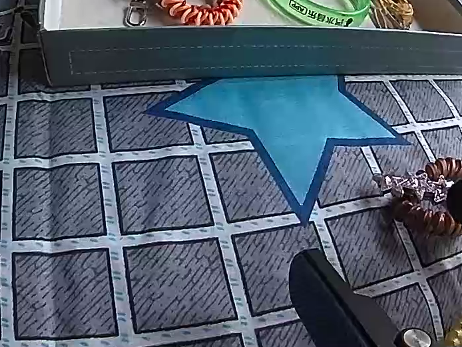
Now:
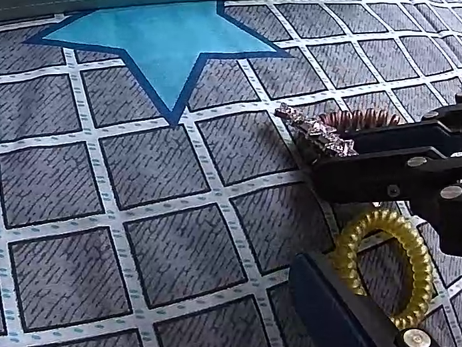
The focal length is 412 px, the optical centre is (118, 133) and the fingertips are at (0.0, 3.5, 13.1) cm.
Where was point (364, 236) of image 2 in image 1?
out of view
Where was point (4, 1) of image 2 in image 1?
[125, 63]
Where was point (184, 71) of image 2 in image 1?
[312, 160]
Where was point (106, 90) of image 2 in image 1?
[237, 178]
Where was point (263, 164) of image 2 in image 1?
[384, 268]
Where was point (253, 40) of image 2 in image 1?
[375, 124]
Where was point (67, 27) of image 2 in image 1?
[191, 99]
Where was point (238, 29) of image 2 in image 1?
[360, 111]
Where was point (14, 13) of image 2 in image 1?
[132, 76]
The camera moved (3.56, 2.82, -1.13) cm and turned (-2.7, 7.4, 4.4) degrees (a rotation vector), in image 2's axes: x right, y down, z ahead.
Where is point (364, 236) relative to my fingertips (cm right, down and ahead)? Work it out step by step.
Same point in image 1: out of view, so can't triangulate
Estimated depth ≈ 14.9 cm
Right of the camera ≈ 10.5 cm
Down from the camera ≈ 4.4 cm
Offset = (right, down, depth) − fingertips = (10.5, 4.4, 14.9) − (0.0, 3.5, 13.1) = (10.5, 0.9, 1.8) cm
Would closing now pinch that exact spot? no
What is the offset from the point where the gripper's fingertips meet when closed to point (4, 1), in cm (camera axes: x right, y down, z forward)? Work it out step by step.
Same point in image 1: (125, 63)
Lens distortion: too large to triangulate
Estimated depth ≈ 20.5 cm
Right of the camera ≈ -6.0 cm
Down from the camera ≈ -7.0 cm
Offset = (right, down, depth) − fingertips = (-6.0, -7.0, 20.5) − (0.0, 3.5, 13.1) = (-6.0, -10.5, 7.4) cm
Would closing now pinch that exact spot? no
